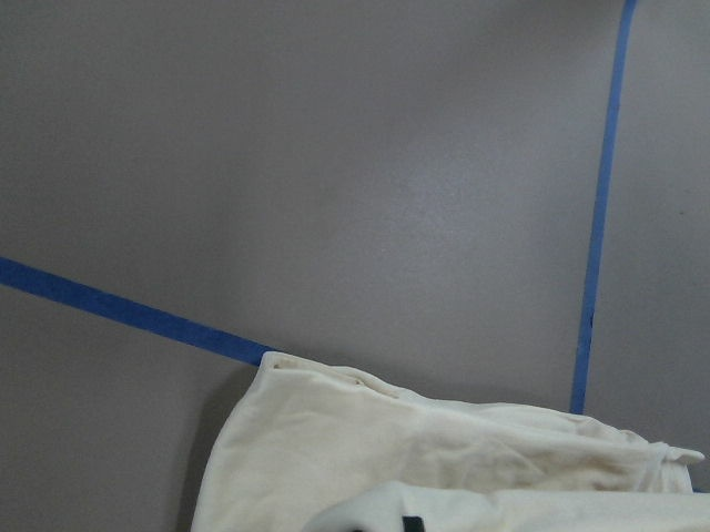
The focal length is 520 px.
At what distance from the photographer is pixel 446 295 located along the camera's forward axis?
0.278 m

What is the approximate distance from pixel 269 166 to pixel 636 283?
0.800 ft

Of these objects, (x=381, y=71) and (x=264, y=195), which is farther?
(x=381, y=71)

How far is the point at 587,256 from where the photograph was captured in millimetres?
321

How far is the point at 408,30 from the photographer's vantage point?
12.01 inches

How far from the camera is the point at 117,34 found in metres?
0.240

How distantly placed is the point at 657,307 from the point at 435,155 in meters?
0.180

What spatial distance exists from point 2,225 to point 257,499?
0.153 m

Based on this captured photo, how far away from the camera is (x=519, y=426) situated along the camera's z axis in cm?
27.0

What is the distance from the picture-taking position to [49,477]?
0.196m

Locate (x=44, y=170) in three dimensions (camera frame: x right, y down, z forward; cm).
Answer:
(-13.1, -4.2, 21.7)

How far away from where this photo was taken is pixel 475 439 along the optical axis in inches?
10.16

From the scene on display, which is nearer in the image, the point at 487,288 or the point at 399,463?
the point at 399,463

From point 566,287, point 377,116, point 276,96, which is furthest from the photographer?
point 566,287

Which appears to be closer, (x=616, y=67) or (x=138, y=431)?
(x=138, y=431)

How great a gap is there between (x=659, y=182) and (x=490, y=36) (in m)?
0.158

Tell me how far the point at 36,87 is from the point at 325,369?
0.579 ft

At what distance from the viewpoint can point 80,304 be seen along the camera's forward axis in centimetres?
21.1

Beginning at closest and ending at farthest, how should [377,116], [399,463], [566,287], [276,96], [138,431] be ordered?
[138,431], [399,463], [276,96], [377,116], [566,287]

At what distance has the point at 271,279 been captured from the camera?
24.4cm

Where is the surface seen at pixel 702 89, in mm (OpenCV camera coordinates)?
(272, -141, 402)

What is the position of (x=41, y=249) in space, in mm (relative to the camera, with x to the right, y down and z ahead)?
(-128, -8, 210)

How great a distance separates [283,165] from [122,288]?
0.095m
